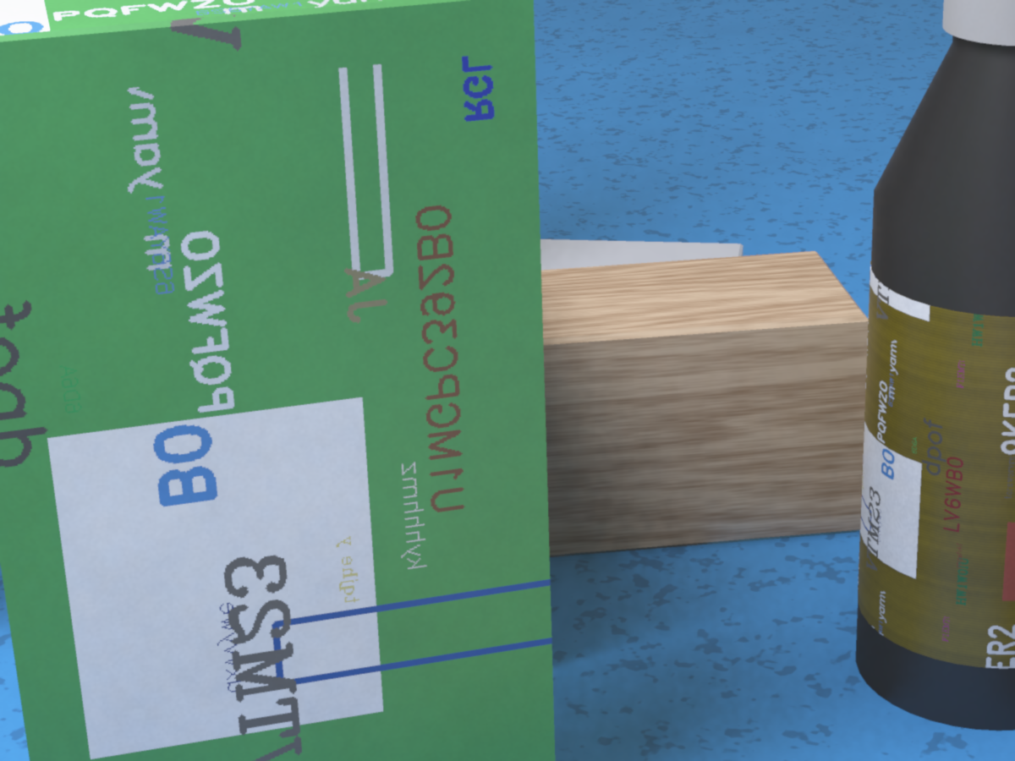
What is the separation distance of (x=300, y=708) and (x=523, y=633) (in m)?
0.04

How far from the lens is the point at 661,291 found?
499 millimetres

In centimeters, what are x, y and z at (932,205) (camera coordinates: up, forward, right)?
(3.3, 38.6, 8.1)

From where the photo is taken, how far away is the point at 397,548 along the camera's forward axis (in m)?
0.34

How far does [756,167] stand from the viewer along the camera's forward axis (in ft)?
2.56

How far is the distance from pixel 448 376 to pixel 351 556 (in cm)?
3.6

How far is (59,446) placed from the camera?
0.32 meters

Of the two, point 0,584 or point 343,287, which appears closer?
point 343,287

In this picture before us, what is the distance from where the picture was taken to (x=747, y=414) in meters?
0.49

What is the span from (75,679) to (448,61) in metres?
0.12

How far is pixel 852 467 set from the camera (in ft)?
1.62

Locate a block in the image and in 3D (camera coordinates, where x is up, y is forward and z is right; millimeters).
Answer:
(701, 402), at (-5, 483, 46)

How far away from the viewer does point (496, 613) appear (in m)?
0.35

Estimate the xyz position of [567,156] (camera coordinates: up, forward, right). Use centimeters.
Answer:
(8.9, 80.4, 2.4)

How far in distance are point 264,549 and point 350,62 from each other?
0.272ft

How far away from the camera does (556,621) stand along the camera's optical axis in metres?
0.47

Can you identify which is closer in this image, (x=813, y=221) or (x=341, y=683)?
(x=341, y=683)

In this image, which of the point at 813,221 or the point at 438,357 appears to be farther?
the point at 813,221
